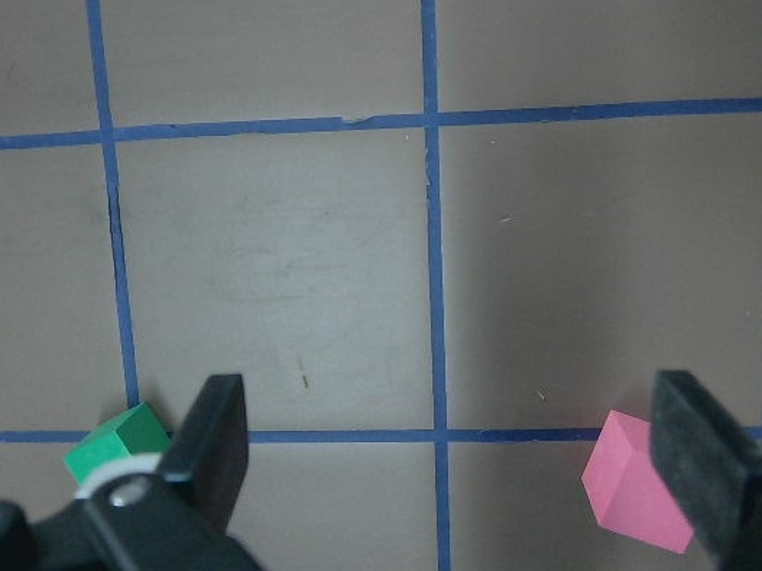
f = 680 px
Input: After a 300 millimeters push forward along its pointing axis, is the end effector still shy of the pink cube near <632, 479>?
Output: no
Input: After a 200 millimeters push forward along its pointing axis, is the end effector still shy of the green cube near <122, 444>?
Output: yes
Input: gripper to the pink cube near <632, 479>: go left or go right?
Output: Easy: right.
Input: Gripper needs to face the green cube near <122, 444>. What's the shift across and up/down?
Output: Correction is 218 millimeters to the left and 187 millimeters down.
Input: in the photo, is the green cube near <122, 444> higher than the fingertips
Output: No.
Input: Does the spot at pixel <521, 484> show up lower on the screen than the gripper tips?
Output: Yes.
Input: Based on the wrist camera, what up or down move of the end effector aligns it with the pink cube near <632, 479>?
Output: Approximately 186 millimeters down.
